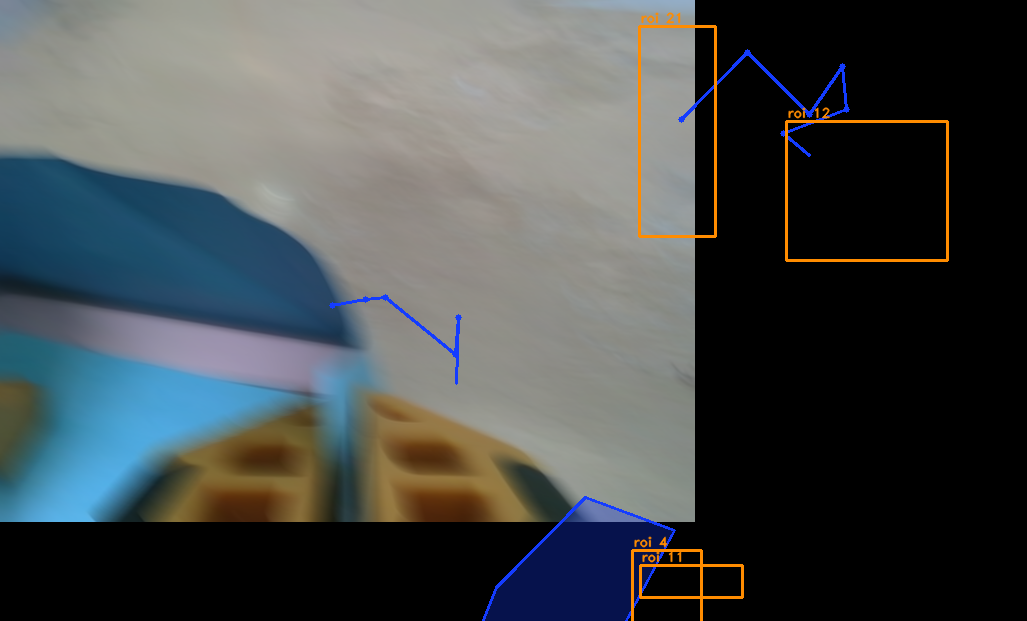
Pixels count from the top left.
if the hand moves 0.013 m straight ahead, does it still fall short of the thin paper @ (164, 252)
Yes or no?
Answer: yes
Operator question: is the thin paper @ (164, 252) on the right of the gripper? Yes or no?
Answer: no
